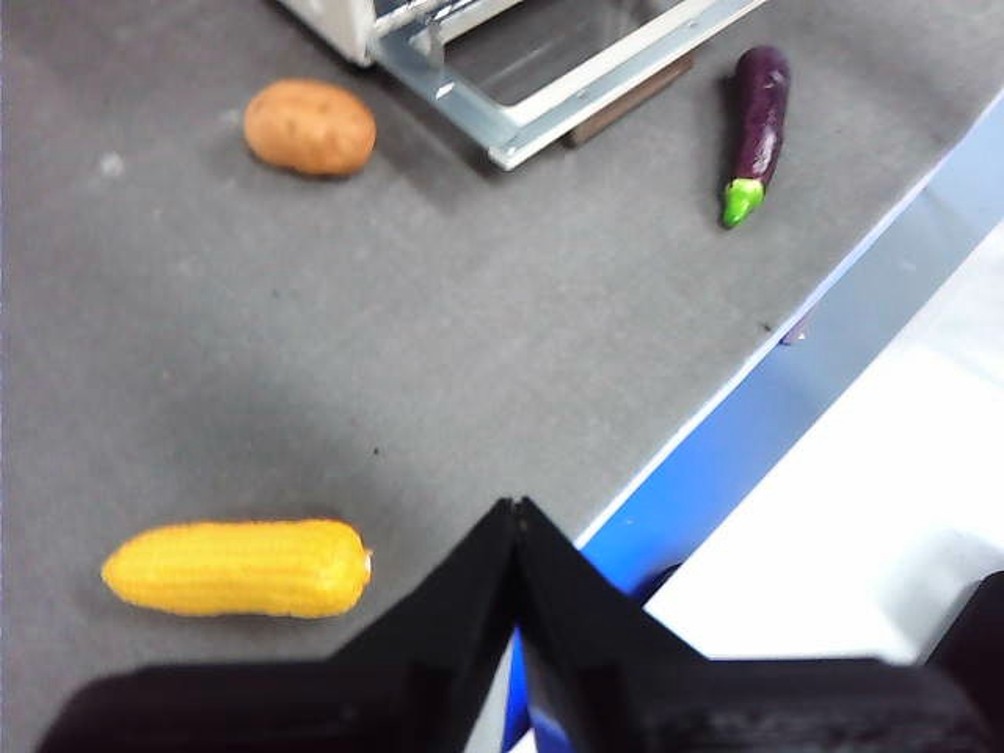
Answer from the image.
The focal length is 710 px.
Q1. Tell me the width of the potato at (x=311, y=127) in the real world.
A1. 2.5 inches

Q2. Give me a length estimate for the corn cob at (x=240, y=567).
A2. 5.3 inches

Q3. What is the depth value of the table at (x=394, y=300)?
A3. 18.7 inches

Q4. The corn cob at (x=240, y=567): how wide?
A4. 1.8 inches

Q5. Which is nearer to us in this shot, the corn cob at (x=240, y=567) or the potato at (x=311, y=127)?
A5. The corn cob

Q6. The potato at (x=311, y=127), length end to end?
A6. 3.6 inches

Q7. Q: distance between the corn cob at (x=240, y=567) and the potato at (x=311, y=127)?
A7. 11.5 inches

